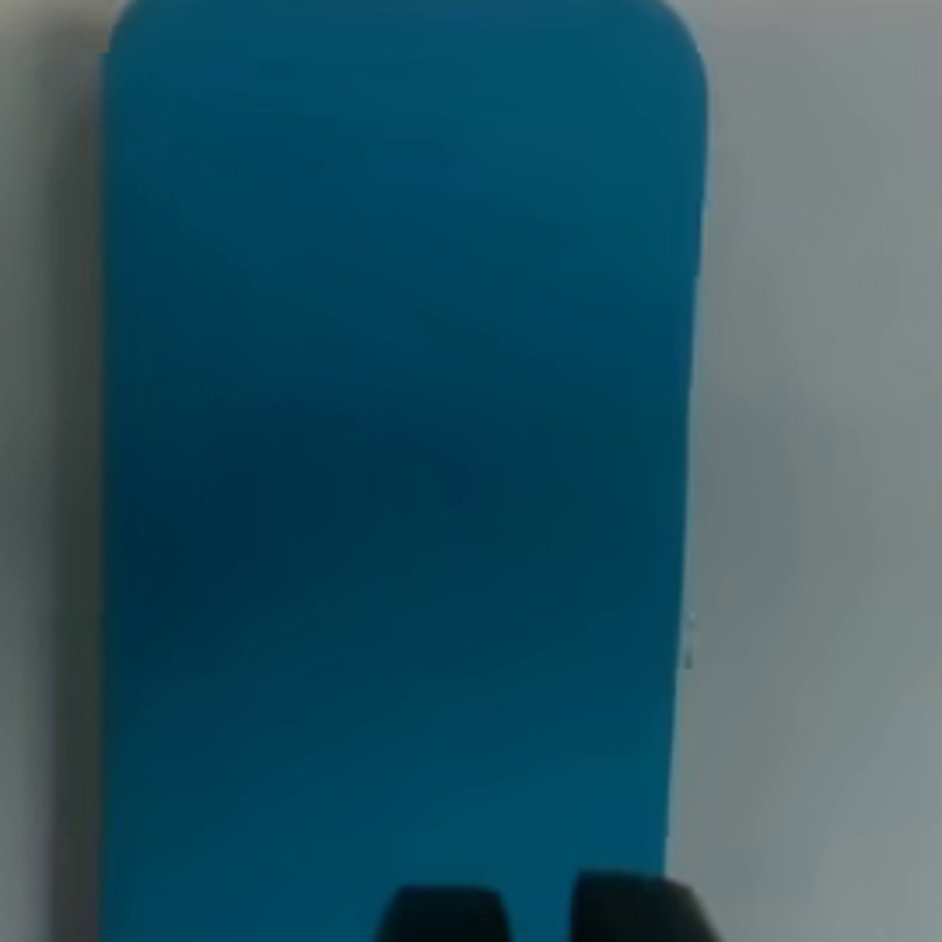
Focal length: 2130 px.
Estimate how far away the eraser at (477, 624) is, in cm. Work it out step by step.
Real span ≈ 5.0 cm
Edge pixels: (103, 613), (680, 631)
Span in the image = √((680 − 103)² + (631 − 613)²) = 577 px
Depth = focal length × real span ÷ span in the image = 2130 × 5.0 ÷ 577 = 18.5 cm
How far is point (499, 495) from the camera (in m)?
0.18
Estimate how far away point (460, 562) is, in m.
0.18
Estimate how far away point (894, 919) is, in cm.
21.6
